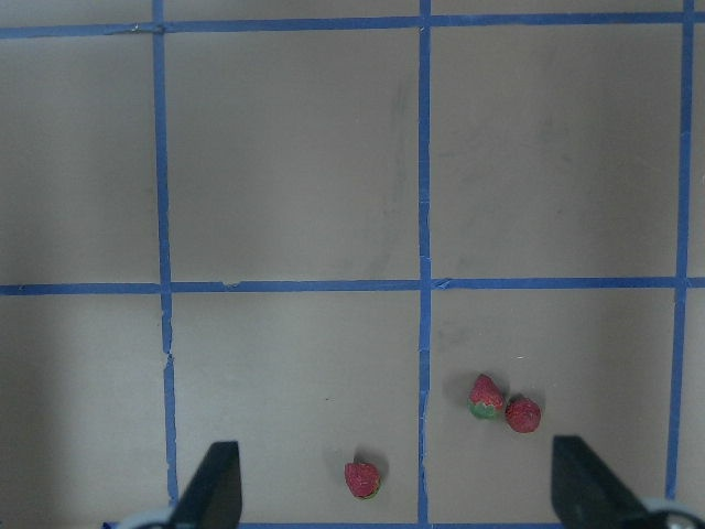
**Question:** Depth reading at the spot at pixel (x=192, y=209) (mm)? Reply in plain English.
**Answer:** About 476mm from the camera.

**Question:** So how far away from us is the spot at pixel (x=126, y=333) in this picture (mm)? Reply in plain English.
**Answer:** It's 485mm away.

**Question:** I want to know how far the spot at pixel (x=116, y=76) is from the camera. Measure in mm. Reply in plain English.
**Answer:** The spot at pixel (x=116, y=76) sits about 469mm away.

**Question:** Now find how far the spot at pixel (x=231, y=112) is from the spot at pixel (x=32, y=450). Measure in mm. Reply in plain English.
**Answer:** Estimated: 378mm.

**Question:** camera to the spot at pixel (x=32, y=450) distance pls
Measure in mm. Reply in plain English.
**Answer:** That's 495mm.

